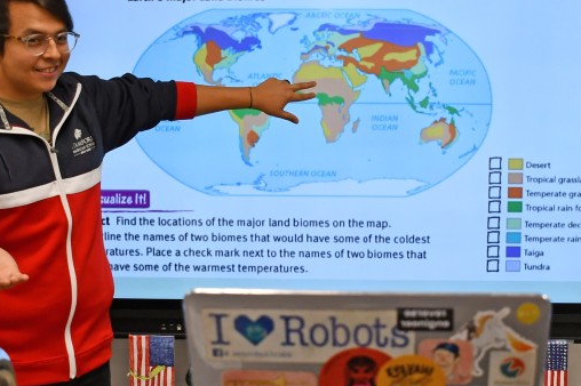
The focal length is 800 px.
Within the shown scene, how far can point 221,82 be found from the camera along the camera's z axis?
97.4 inches

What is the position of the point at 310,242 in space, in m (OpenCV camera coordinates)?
(0.06, 0.15, 2.46)

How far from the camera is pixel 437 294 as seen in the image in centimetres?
81

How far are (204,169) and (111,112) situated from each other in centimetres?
48

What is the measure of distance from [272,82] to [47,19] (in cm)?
63

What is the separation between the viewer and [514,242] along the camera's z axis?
2451mm

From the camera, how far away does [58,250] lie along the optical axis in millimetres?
1875

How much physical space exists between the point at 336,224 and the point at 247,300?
1.66 m

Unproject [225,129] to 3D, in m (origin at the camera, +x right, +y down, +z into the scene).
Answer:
(-0.20, -0.20, 2.49)

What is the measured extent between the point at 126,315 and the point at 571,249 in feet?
4.53

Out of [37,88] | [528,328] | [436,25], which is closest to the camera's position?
[528,328]

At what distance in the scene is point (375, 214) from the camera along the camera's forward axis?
8.08 ft

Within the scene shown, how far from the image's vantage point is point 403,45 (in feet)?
8.03

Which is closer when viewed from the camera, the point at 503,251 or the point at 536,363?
the point at 536,363

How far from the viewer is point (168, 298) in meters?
2.45

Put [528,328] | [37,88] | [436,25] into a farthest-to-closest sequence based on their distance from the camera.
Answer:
1. [436,25]
2. [37,88]
3. [528,328]

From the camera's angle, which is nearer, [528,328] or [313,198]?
[528,328]

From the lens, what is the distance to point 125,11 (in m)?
2.46

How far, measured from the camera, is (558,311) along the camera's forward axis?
7.95ft

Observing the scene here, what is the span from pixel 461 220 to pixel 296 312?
5.67 ft

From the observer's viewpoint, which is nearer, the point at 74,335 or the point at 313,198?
the point at 74,335

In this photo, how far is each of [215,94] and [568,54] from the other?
1.09 meters

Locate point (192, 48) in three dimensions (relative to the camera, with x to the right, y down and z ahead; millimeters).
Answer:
(-303, -447, 2467)
